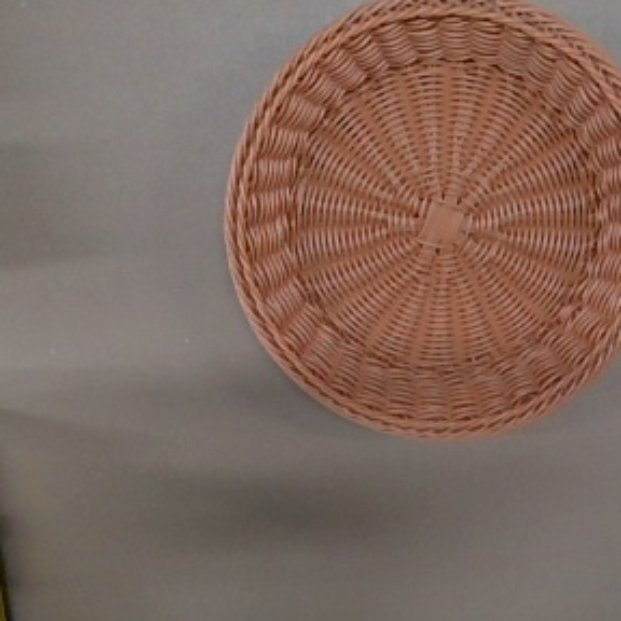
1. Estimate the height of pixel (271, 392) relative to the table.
0 millimetres
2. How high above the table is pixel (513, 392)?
40 millimetres
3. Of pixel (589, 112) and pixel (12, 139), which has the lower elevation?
pixel (12, 139)
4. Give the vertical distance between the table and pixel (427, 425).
53 millimetres
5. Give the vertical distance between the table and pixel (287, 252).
18 millimetres
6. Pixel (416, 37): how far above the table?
37 millimetres
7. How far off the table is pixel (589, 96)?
40 millimetres
